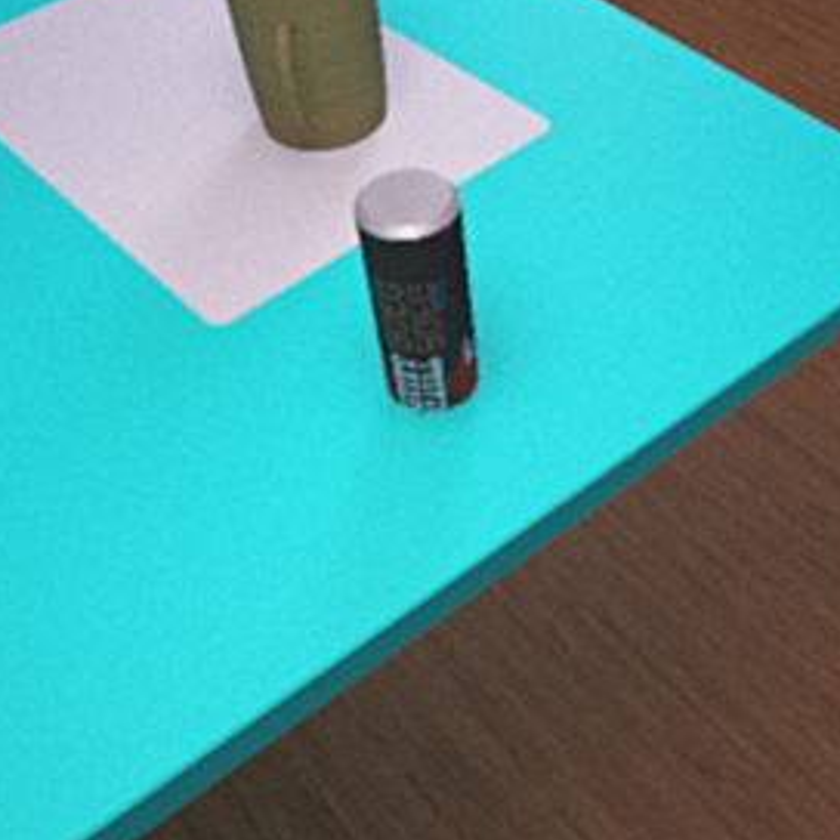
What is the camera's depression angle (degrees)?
About 48°
